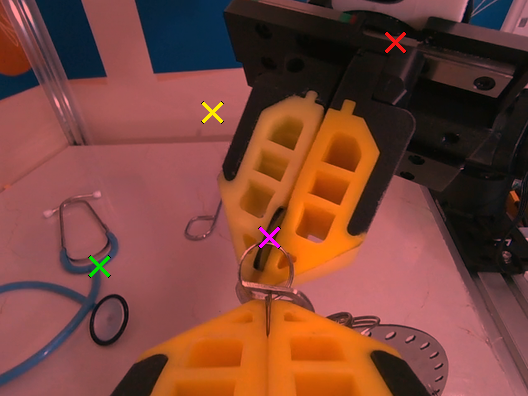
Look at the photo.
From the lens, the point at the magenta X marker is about one hundred two millimetres away.
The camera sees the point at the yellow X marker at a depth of seven hundred fifteen millimetres.
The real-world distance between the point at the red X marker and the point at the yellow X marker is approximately six hundred fifty-one millimetres.
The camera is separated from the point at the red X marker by ninety-eight millimetres.
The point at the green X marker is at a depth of three hundred eighty-three millimetres.
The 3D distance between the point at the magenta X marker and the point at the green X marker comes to three hundred forty-nine millimetres.
